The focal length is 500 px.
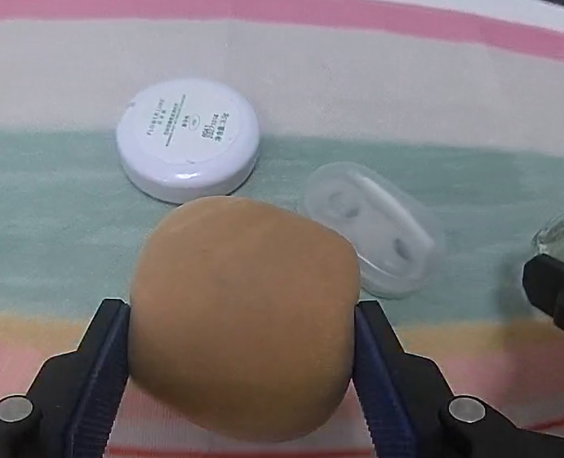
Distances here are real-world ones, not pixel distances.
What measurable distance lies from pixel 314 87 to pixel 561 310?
0.493 ft

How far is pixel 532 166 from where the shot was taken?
226 mm

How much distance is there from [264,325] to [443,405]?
47mm

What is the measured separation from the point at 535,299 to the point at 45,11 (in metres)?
0.279

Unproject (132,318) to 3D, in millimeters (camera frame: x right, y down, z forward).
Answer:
(-35, 22, 115)

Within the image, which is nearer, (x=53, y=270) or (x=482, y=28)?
(x=53, y=270)

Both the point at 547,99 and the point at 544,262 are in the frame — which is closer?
the point at 544,262

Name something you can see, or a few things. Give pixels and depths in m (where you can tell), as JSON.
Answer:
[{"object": "tan egg-shaped sponge", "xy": [245, 317], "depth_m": 0.115}, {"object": "clear plastic case", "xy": [375, 227]}, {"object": "white round compact", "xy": [188, 139], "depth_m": 0.186}]

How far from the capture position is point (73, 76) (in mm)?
218

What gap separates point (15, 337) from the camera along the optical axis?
6.04 inches

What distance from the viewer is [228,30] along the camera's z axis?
0.247 metres

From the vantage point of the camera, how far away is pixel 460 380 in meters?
0.168

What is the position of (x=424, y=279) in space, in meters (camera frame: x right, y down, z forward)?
(0.053, 0.019, 0.180)

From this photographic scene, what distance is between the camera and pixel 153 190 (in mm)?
182

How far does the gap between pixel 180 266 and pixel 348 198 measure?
3.83 inches

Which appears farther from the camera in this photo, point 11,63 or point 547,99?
point 547,99

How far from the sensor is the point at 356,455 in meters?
0.151

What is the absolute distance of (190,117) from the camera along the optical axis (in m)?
0.191
